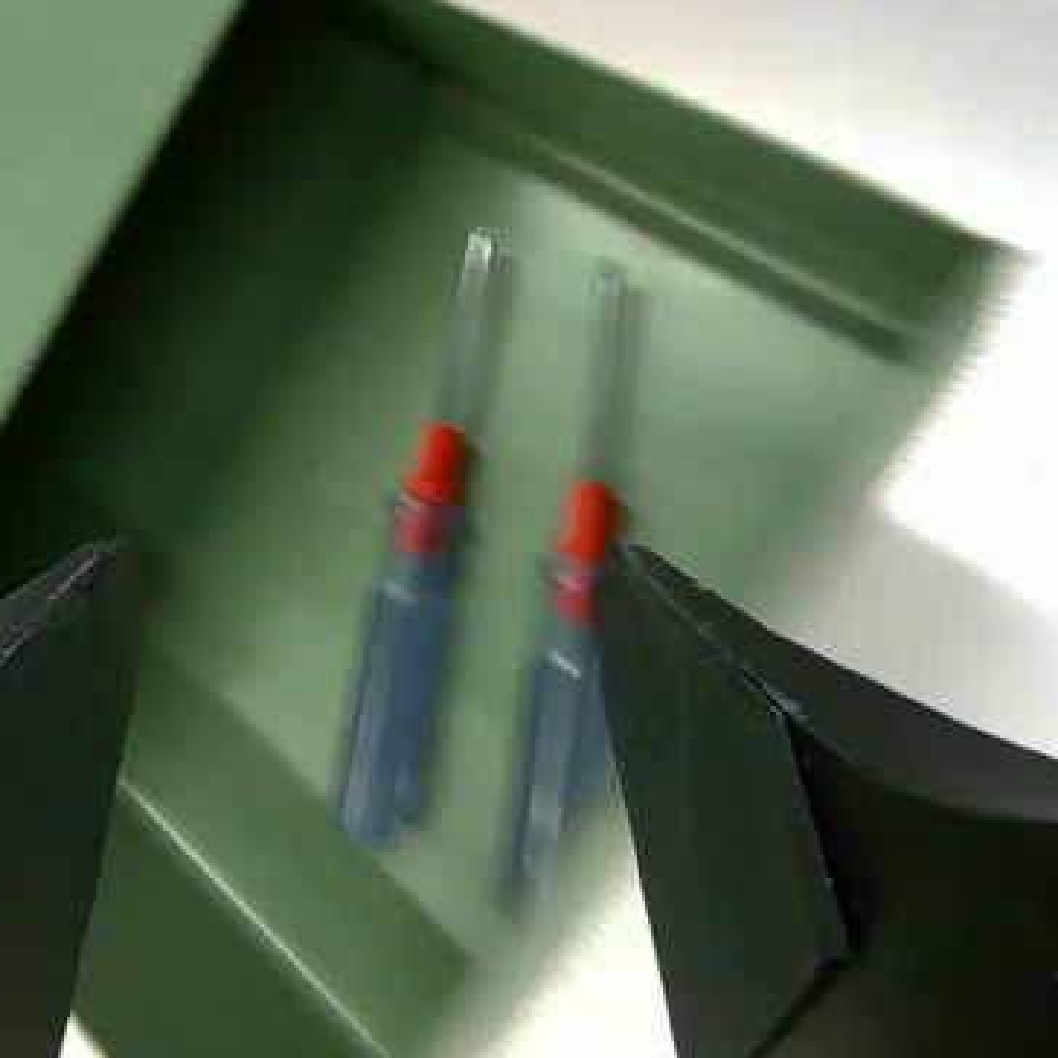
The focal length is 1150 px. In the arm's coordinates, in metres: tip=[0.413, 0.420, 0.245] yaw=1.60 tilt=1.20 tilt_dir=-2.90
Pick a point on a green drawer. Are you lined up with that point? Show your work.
Green drawer: pixel (13, 210)
Spot straight below the gripper: (746, 667)
Gap right in the picture ≈ -0.090 m
Gap up in the picture ≈ 0.081 m
Picture right, in the arm's axes = (cos(yaw), sin(yaw)) = (cos(1.60), sin(1.60)) = (-0.029, 1.000)
Picture up, in the arm's axes = (-sin(yaw), cos(yaw)) = (-1.000, -0.029)
Move = gap right × picture right + gap up × picture up = -0.090 × (-0.029, 1.000) + 0.081 × (-1.000, -0.029) = (-0.078, -0.092) m
Goal = tip + move = (0.413, 0.420) + (-0.078, -0.092) = (0.335, 0.328) m
Length of the move = √((-0.078)² + (-0.092)²) = 0.121 m
Lined up (within 0.02 m)? 0.121 ≥ 0.02, so no
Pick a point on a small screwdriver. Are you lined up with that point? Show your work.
Small screwdriver: pixel (408, 629)
Spot straight below the gripper: (746, 667)
Gap right in the picture ≈ -0.038 m
Gap up in the picture ≈ 0.002 m
Picture right, in the arm's axes = (cos(yaw), sin(yaw)) = (cos(1.60), sin(1.60)) = (-0.029, 1.000)
Picture up, in the arm's axes = (-sin(yaw), cos(yaw)) = (-1.000, -0.029)
Move = gap right × picture right + gap up × picture up = -0.038 × (-0.029, 1.000) + 0.002 × (-1.000, -0.029) = (-0.001, -0.038) m
Goal = tip + move = (0.413, 0.420) + (-0.001, -0.038) = (0.412, 0.382) m
Length of the move = √((-0.001)² + (-0.038)²) = 0.038 m
Lined up (within 0.02 m)? 0.038 ≥ 0.02, so no
